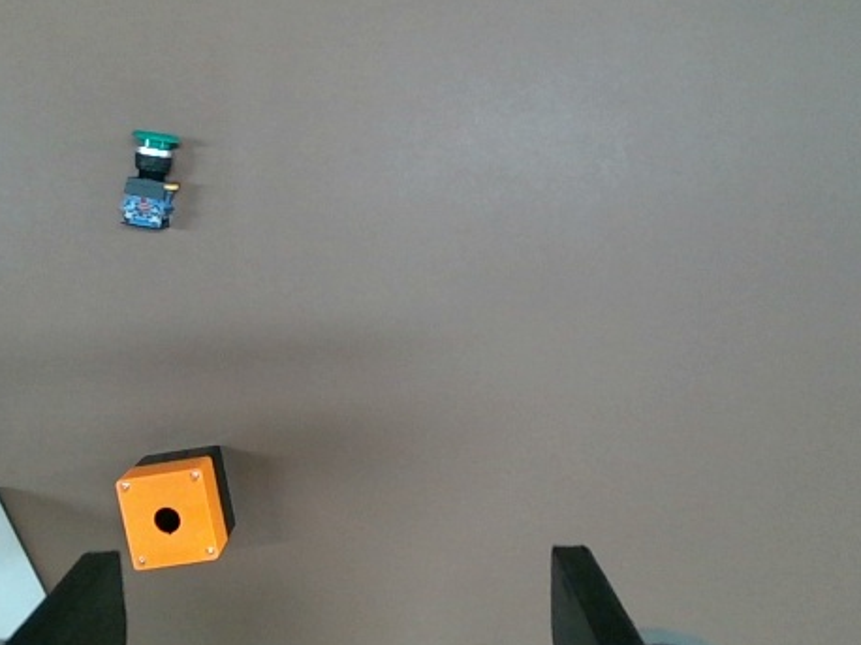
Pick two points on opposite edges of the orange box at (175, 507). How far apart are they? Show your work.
Real size ≈ 9.1 cm
Edges: (165, 454), (187, 563)
Apparent size = sqrt((187 - 165)^2 + (563 - 454)^2) = 111 px
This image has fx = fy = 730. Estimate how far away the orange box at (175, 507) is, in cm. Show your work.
Distance from the camera = focal length * real size / apparent size = 730 * 9.1 / 111 = 59.8 cm
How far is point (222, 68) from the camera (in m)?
0.609
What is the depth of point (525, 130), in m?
0.608
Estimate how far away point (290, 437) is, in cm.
64.3
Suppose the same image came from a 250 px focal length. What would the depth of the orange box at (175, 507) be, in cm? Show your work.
Distance from the camera = focal length * real size / apparent size = 250 * 9.1 / 111 = 20.5 cm
